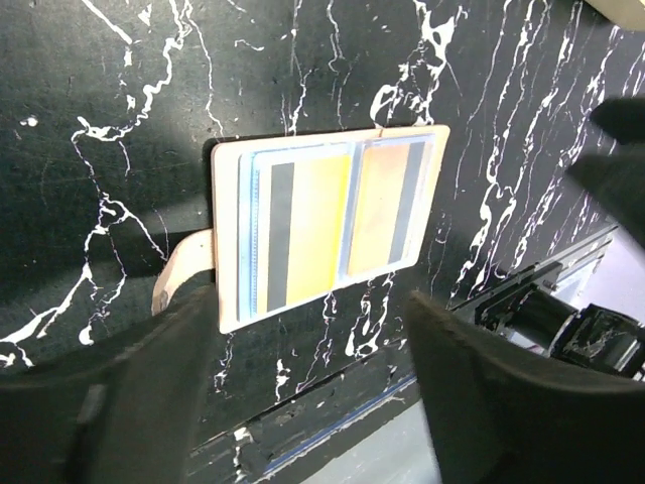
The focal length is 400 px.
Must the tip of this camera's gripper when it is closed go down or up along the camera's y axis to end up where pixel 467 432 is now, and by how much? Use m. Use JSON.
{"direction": "down", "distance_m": 0.024}

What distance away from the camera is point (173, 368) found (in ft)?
0.344

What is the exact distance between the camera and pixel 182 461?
0.113 meters

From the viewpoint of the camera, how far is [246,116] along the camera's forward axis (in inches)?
6.78

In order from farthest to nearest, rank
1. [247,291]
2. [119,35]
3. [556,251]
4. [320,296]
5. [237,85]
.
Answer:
[556,251] > [320,296] > [247,291] > [237,85] > [119,35]

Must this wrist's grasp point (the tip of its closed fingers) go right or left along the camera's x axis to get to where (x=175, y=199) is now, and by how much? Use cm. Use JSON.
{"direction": "left", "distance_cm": 5.8}

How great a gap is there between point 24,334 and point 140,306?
44 mm

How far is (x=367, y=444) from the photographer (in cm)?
42.1

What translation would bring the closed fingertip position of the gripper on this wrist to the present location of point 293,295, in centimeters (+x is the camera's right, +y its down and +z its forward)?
(-1.1, 1.1, 8.2)

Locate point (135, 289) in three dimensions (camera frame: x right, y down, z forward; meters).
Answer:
(-0.081, 0.020, 0.176)

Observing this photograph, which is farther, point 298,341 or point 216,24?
point 298,341

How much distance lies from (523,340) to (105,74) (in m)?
0.545

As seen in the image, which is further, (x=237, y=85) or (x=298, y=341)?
(x=298, y=341)

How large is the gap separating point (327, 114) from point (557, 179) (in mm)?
338

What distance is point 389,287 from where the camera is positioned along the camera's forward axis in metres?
0.308

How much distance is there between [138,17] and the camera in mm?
132

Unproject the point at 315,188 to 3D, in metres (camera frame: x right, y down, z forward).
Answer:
(0.000, -0.029, 0.204)

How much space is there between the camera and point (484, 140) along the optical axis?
29.7cm

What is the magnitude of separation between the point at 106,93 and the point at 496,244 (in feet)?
1.201

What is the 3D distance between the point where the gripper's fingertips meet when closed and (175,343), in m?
0.056

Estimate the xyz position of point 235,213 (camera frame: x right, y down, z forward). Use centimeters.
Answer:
(-3.7, -1.5, 18.4)

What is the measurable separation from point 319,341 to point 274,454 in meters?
0.112

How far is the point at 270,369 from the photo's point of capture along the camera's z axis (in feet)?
0.859

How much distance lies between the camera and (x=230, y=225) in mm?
186

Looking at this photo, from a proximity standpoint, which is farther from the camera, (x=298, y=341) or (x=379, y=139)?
(x=298, y=341)

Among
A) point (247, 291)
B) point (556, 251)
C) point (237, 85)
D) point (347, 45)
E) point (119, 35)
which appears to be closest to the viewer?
point (119, 35)

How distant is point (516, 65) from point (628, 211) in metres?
0.189
